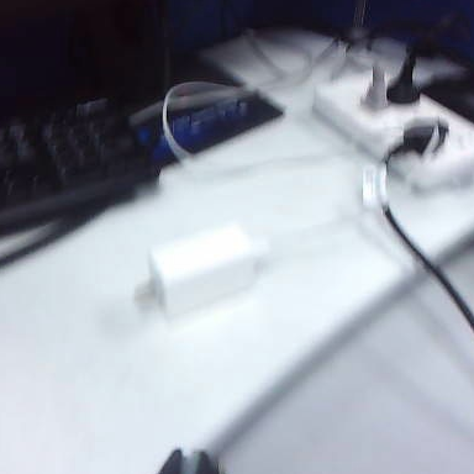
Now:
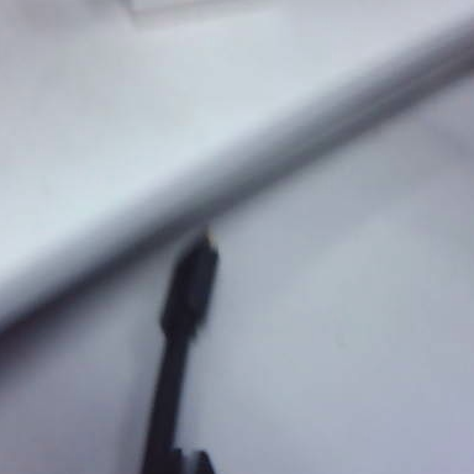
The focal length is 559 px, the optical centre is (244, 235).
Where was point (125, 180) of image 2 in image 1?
[177, 444]
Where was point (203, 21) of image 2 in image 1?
[212, 315]
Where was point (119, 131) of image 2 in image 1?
[170, 408]
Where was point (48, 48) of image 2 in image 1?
[124, 349]
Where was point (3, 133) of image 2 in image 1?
[107, 418]
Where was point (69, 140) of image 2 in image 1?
[144, 418]
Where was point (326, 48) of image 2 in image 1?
[287, 328]
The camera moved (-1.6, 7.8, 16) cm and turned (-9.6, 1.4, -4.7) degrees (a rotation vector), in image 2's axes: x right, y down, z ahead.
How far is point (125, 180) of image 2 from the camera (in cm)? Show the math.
In image 1: (177, 444)
Lens distortion: small
Corrected for the turn = (177, 444) rotated by (9.6, -1.4, 4.7) degrees = (154, 337)
Parallax in y = 337 - 180 = 157 px
Pixels from centre = 337 - 235 = 102 px
Depth = (focal length * move down - pixels from centre * move ahead) / parallax = (559 * 7.8 - 102 * 16) / 157 = (4360.2 - 1632) / 157 = 2728.2 / 157 = 17.4 cm
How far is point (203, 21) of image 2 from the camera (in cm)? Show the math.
In image 1: (212, 315)
Lens distortion: small
Corrected for the turn = (212, 315) rotated by (9.6, -1.4, 4.7) degrees = (196, 218)
Parallax in y = 218 - 21 = 197 px
Pixels from centre = 218 - 235 = -17 px
Depth = (focal length * move down - pixels from centre * move ahead) / parallax = (559 * 7.8 - (-17) * 16) / 197 = (4360.2 - (-272)) / 197 = 4632.2 / 197 = 23.5 cm
